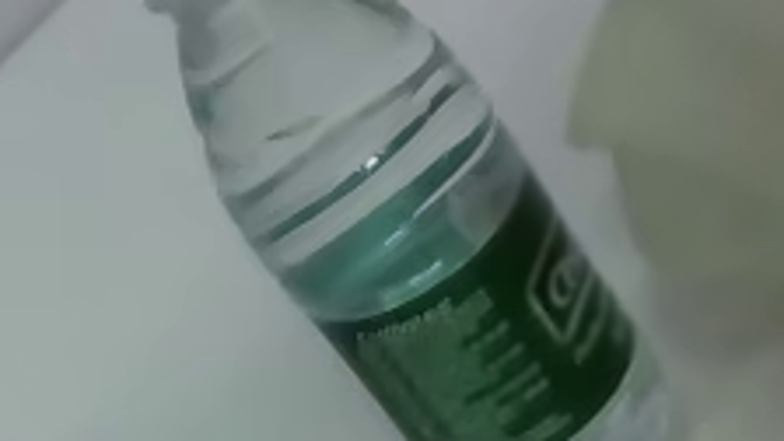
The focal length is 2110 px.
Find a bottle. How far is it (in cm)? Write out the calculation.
Position in the image: (376, 183)
Opposite edges: (277, 278), (487, 110)
Apparent size = √((487 - 277)² + (278 - 110)²) = 269 px
Actual size ≈ 5.7 cm
Depth = focal length · actual size / apparent size = 2110 · 5.7 / 269 = 44.7 cm
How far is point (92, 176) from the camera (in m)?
0.811
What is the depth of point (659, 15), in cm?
53.5
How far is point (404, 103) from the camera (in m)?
0.438
